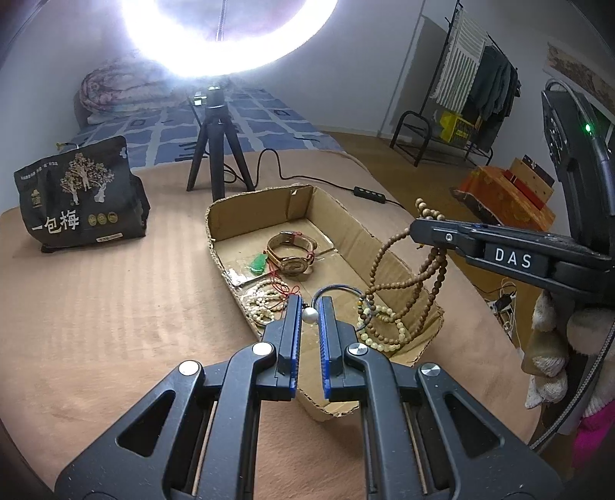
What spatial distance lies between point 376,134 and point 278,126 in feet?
5.099

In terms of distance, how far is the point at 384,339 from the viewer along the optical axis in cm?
24.1

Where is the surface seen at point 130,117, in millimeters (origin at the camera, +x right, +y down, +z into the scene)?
(-714, -503, 649)

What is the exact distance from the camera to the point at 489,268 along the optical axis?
90 mm

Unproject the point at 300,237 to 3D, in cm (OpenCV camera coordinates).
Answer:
(-1.0, -0.7, 31.1)

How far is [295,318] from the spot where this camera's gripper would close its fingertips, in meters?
0.030

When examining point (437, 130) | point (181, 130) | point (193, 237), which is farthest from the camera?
point (437, 130)

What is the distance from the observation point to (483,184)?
1.227 m

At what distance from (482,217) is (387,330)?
1.550 metres

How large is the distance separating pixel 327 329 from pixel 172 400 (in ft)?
0.219

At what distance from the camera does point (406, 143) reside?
206.5 centimetres

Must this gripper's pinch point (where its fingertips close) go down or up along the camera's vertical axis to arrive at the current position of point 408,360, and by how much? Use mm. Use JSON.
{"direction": "down", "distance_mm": 77}

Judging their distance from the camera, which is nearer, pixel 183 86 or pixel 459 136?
pixel 183 86

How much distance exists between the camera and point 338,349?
0.082 m

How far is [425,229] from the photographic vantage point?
0.521 feet

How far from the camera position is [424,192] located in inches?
53.79

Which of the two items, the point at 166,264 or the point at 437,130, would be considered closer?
the point at 166,264

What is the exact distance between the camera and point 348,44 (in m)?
1.237

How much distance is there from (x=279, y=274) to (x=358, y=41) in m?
1.829

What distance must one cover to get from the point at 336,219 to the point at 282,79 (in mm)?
1459

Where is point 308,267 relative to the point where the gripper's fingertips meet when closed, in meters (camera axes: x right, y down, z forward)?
(0.000, -0.005, 0.158)

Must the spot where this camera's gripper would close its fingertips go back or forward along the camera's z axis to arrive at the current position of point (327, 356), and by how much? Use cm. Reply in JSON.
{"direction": "back", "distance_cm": 5.2}

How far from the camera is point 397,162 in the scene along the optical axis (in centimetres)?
160.9

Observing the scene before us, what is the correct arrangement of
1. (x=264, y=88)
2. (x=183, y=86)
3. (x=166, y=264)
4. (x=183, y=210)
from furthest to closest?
(x=264, y=88) → (x=183, y=86) → (x=183, y=210) → (x=166, y=264)

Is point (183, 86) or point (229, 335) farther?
point (183, 86)

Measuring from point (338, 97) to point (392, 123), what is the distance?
0.659 meters

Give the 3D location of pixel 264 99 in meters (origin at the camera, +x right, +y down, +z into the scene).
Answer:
(-0.227, -0.741, 1.045)
